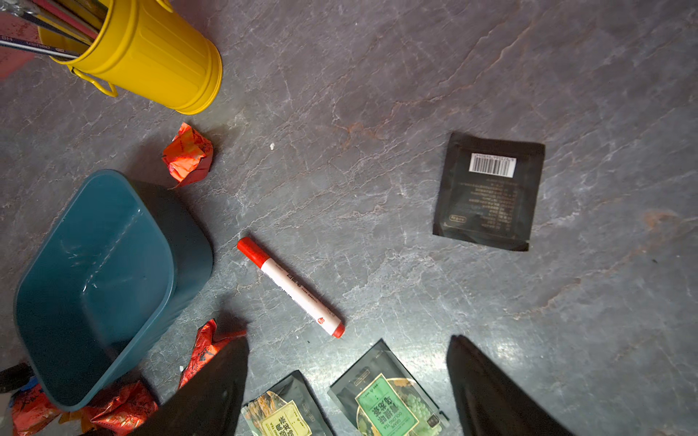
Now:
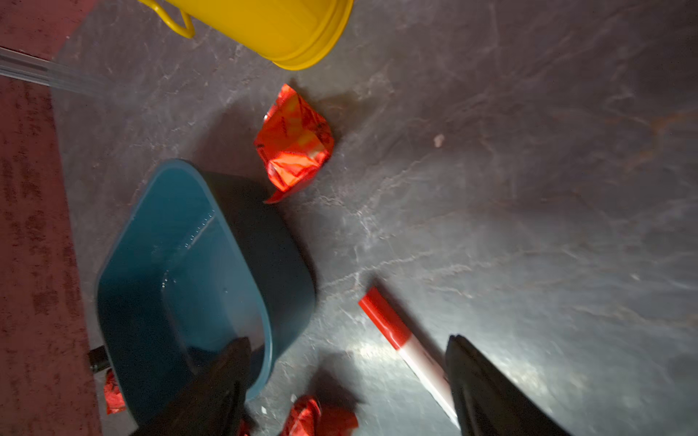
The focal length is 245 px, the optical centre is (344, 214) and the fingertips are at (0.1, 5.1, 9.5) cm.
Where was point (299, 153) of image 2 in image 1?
[188, 157]
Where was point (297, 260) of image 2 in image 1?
[200, 233]
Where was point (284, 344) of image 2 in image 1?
[183, 287]
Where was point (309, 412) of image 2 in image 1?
[208, 326]
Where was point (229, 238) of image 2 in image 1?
[149, 219]
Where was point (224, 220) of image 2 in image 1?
[144, 208]
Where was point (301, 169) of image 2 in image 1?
[191, 166]
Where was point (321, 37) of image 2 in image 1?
[203, 95]
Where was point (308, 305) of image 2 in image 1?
[208, 262]
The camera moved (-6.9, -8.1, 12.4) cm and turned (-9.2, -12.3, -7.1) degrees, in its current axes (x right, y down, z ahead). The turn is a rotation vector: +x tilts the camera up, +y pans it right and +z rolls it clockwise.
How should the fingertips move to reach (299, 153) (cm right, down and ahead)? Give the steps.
Match in image 1: (188, 157)
Lens distortion: small
With the camera's turn undone = (188, 157) rotated by (9.2, 12.3, 7.1) degrees = (258, 107)
Parallax in y = 107 - 153 = -46 px
Pixels from centre = 107 - 214 = -107 px
Depth = (focal length × move down - pixels from centre × move ahead) / parallax = (245 × (-8.1) - (-107) × 12.4) / (-46) = (-1984.5 - (-1326.8)) / (-46) = -657.7 / (-46) = 14.3 cm
Right of the camera ≈ -2.6 cm
Down from the camera ≈ -3.3 cm
From the fingertips = (right, down, depth) - fingertips = (-2.6, -3.3, 14.3) - (0.1, 5.1, 9.5) = (-2.7, -8.4, 4.8) cm
Would closing now pinch that exact spot? no
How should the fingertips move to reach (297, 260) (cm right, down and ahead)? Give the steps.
Match in image 1: (200, 233)
Lens distortion: small
With the camera's turn undone = (200, 233) rotated by (9.2, 12.3, 7.1) degrees = (264, 180)
Parallax in y = 180 - 260 = -80 px
Pixels from centre = 180 - 214 = -34 px
Depth = (focal length × move down - pixels from centre × move ahead) / parallax = (245 × (-8.1) - (-34) × 12.4) / (-80) = (-1984.5 - (-421.6)) / (-80) = -1562.9 / (-80) = 19.5 cm
Right of the camera ≈ -3.7 cm
Down from the camera ≈ 3.5 cm
From the fingertips = (right, down, depth) - fingertips = (-3.7, 3.5, 19.5) - (0.1, 5.1, 9.5) = (-3.8, -1.6, 10.0) cm
Would closing now pinch that exact spot? no
